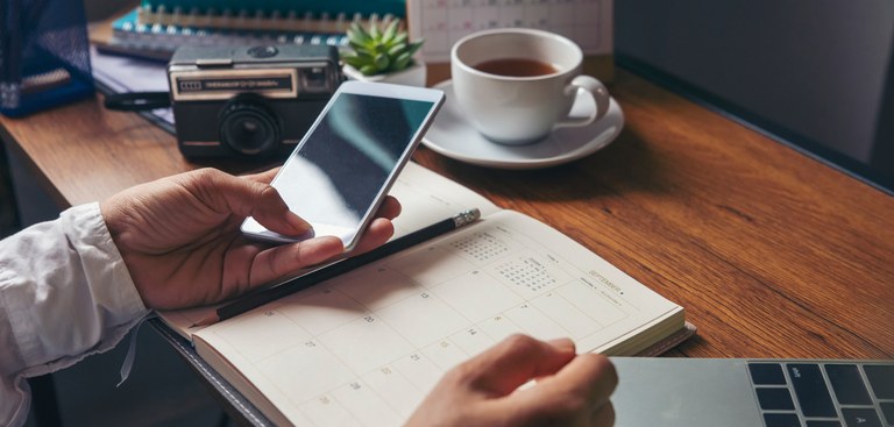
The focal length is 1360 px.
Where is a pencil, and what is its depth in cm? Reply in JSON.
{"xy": [339, 267], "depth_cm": 81.1}
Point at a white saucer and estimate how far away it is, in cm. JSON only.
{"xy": [527, 155], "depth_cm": 94.8}
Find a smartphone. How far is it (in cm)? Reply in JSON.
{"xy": [352, 157], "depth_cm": 86.0}
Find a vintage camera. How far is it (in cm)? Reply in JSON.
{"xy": [249, 98], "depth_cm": 93.8}
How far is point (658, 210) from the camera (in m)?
0.899
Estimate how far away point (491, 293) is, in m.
0.790
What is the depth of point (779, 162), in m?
0.950
